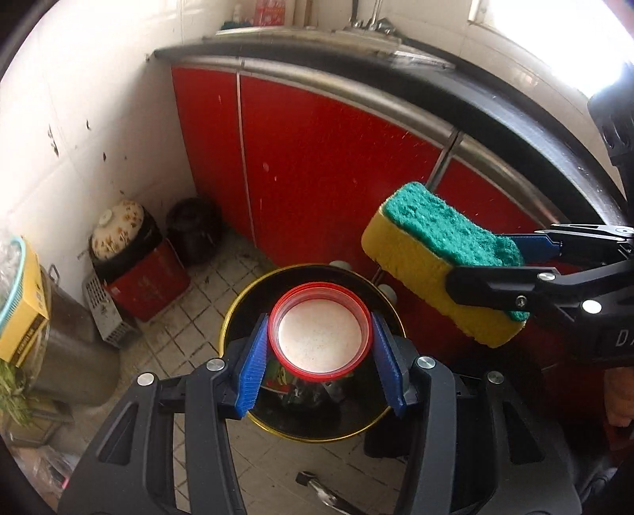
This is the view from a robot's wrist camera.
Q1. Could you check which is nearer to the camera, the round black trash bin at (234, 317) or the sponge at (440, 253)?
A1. The sponge.

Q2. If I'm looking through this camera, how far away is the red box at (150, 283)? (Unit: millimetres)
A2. ~636 mm.

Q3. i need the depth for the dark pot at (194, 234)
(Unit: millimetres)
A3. ~750 mm.

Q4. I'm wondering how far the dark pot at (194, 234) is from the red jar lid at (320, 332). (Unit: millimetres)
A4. ~765 mm.

